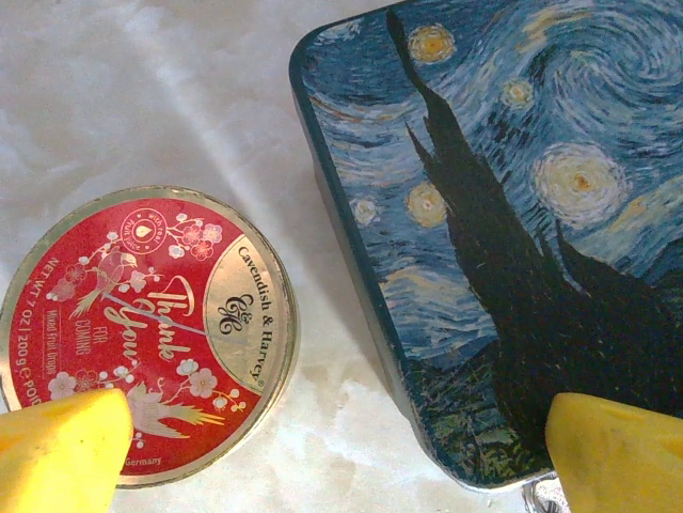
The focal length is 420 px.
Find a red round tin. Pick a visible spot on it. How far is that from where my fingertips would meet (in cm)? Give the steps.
Where the fingertips would meet: pixel (338, 413), depth ≈ 9.4 cm
Red round tin: pixel (149, 342), depth ≈ 13.7 cm
Forward = object depth - fingertip depth = 13.7 - 9.4 = 4.3 cm
Right of the fingertips ≈ -6.1 cm
Down from the fingertips ≈ -0.7 cm
Total distance = sqrt(forward^2 + right^2 + down^2) = sqrt(4.3^2 + (-6.1)^2 + (-0.7)^2) = 7.5 cm
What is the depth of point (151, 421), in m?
0.131
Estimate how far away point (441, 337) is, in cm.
9.7
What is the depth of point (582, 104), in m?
0.110
